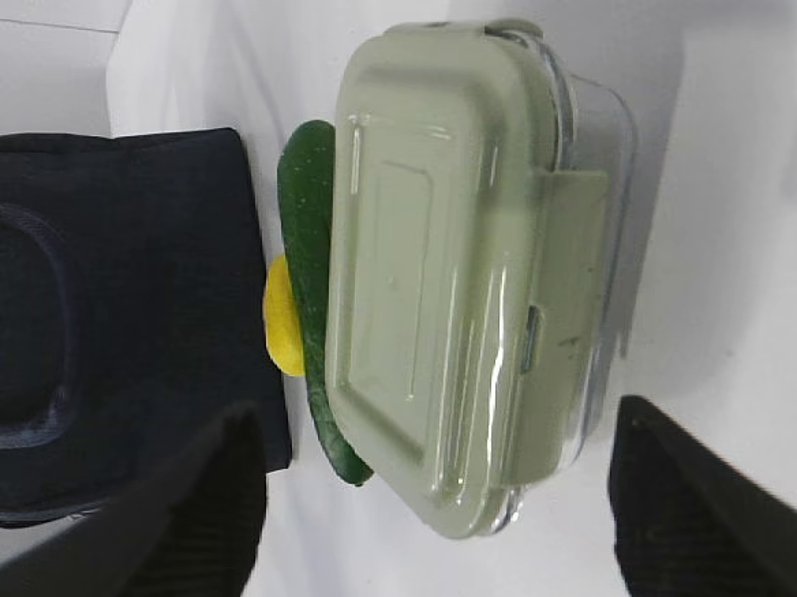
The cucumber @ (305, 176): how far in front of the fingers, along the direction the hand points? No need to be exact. 21 centimeters.
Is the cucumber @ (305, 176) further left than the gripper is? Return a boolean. True
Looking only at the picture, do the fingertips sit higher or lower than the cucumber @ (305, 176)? Lower.
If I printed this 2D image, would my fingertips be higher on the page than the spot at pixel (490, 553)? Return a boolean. True.
